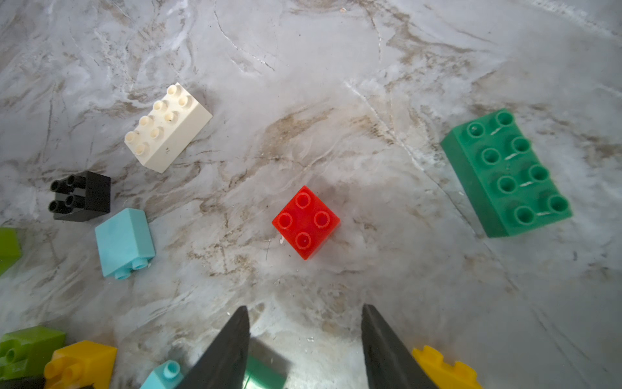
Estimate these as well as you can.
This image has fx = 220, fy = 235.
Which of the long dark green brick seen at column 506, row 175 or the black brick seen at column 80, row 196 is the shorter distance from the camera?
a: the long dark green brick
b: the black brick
a
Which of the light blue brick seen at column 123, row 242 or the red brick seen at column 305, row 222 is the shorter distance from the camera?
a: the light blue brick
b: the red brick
b
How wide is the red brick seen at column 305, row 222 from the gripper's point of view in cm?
3.2 cm
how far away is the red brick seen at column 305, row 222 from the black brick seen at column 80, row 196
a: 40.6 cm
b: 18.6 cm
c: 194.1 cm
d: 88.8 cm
b
